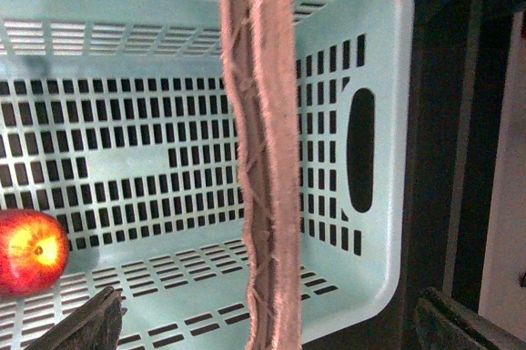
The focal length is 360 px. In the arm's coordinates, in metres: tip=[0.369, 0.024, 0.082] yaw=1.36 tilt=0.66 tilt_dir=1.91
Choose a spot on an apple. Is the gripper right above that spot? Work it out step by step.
Apple: pixel (12, 251)
Going straight down, the gripper lands at: (67, 189)
Offset right in the picture ~ -0.052 m
Offset up in the picture ~ -0.040 m
Picture right, in the arm's axes = (cos(yaw), sin(yaw)) = (cos(1.36), sin(1.36)) = (0.209, 0.978)
Picture up, in the arm's axes = (-sin(yaw), cos(yaw)) = (-0.978, 0.209)
Move = offset right * picture right + offset up * picture up = -0.052 * (0.209, 0.978) + (-0.040) * (-0.978, 0.209) = (0.028, -0.059) m
New position = tip + move = (0.369, 0.024) + (0.028, -0.059) = (0.397, -0.035) m
Length of the move = sqrt(0.028**2 + (-0.059)**2) = 0.065 m
Lined up (within 0.02 m)? 0.065 >= 0.02, so no
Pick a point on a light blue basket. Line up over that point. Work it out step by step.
Light blue basket: pixel (171, 109)
Going straight down, the gripper lands at: (67, 189)
Offset right in the picture ~ 0.106 m
Offset up in the picture ~ 0.081 m
Picture right, in the arm's axes = (cos(yaw), sin(yaw)) = (cos(1.36), sin(1.36)) = (0.209, 0.978)
Picture up, in the arm's axes = (-sin(yaw), cos(yaw)) = (-0.978, 0.209)
Move = offset right * picture right + offset up * picture up = 0.106 * (0.209, 0.978) + 0.081 * (-0.978, 0.209) = (-0.057, 0.121) m
New position = tip + move = (0.369, 0.024) + (-0.057, 0.121) = (0.312, 0.145) m
Length of the move = sqrt((-0.057)**2 + 0.121**2) = 0.134 m
Lined up before the move (within 0.02 m)? 0.134 >= 0.02, so no
